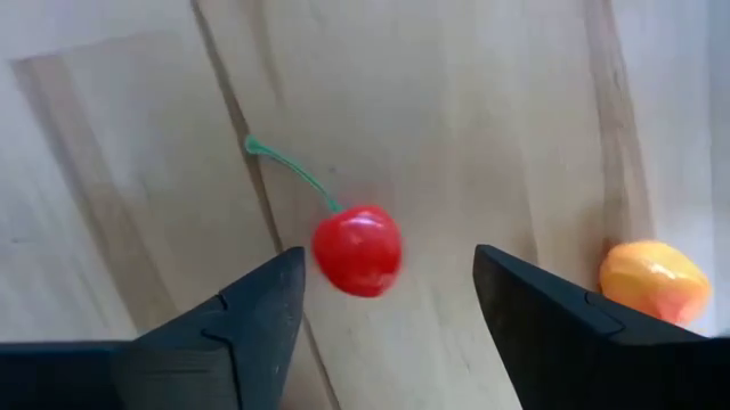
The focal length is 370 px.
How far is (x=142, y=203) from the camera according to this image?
100mm

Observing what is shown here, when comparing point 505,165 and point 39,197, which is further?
point 505,165

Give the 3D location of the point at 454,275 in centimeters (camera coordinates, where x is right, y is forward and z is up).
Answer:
(3.2, 13.0, -2.5)

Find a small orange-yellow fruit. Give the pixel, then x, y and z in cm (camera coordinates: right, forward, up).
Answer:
[654, 279], at (9.9, 12.6, -2.6)

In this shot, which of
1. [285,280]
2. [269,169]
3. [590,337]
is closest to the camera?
[590,337]

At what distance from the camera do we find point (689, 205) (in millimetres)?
154

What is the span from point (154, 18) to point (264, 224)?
0.061m

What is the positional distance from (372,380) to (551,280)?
0.249 feet

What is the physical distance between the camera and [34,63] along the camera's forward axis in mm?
89

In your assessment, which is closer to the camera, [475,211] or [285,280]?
[285,280]

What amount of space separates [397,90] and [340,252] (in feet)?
0.170

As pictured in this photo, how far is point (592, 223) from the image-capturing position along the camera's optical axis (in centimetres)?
14.2

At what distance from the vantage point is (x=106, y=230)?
3.89 inches

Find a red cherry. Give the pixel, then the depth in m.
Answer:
(356,251), 0.105 m

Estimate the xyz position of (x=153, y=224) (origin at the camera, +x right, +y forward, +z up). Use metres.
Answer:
(-0.058, 0.102, -0.006)

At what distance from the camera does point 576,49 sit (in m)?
0.127

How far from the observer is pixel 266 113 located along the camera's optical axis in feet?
0.343

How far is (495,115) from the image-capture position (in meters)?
0.124

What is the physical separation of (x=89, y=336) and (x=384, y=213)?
91 millimetres
